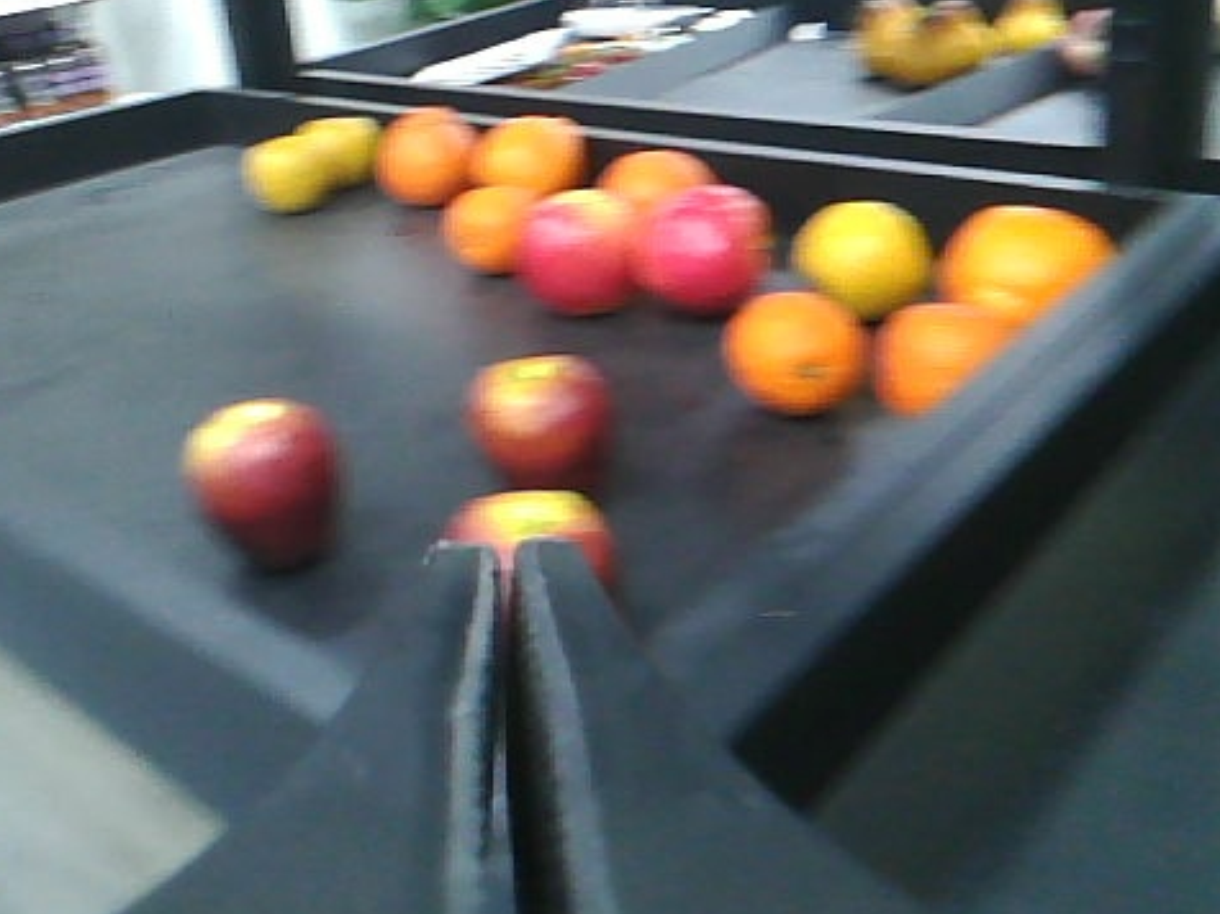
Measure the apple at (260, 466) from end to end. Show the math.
Actual size: about 8.5 cm
Endpoints: (260, 399), (260, 566)
Size in the image = 566 - 399 = 167 px
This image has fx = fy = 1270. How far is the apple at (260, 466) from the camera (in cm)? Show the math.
Distance = focal length * actual size / size in the image = 1270 * 8.5 / 167 = 64.6 cm
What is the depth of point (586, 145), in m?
1.204
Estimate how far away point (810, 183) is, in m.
1.062
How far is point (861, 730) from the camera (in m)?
0.480
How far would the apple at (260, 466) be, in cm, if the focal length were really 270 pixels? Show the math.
Distance = focal length * actual size / size in the image = 270 * 8.5 / 167 = 13.7 cm
